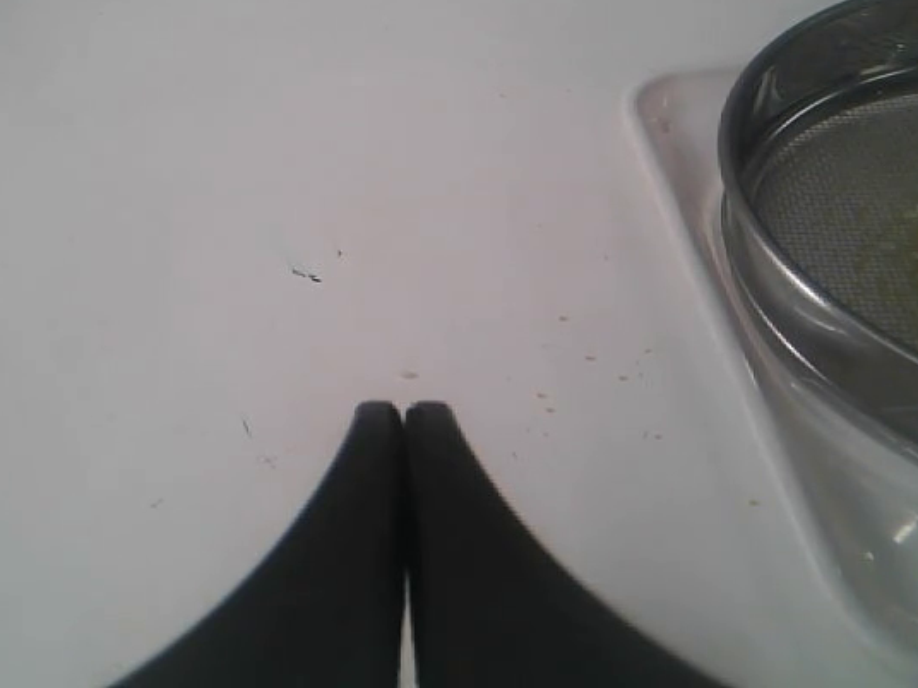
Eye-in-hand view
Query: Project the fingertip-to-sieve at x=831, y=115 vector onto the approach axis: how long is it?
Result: around 9.1 inches
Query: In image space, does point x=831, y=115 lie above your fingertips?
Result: yes
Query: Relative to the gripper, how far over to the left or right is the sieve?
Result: right: 6.8 inches
